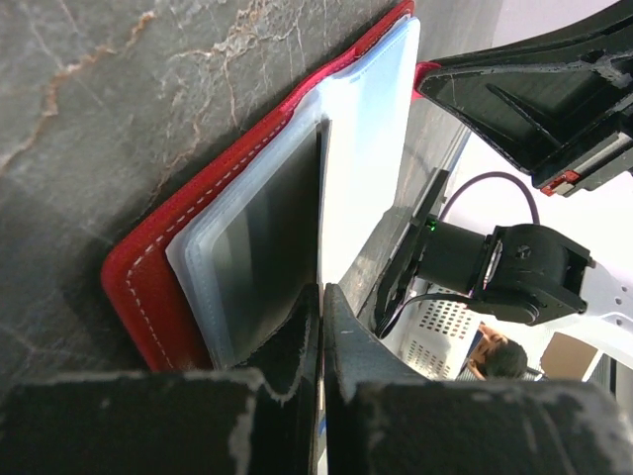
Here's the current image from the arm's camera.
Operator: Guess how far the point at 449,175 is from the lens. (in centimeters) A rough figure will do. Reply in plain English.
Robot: The point at 449,175 sits 51 cm from the camera.
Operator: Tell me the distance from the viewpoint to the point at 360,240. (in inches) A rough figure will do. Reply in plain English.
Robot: The range from the camera to the point at 360,240 is 8 in.
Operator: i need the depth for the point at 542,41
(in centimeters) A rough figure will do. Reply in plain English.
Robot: From where the picture was taken, the point at 542,41 is about 21 cm away.
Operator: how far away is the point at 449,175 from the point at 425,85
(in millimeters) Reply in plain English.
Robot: As the crow flies, the point at 425,85 to the point at 449,175 is 304 mm.
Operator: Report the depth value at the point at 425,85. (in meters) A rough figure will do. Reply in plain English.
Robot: In this image, the depth of the point at 425,85 is roughly 0.23 m.
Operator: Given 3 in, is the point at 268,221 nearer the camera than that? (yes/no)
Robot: No.
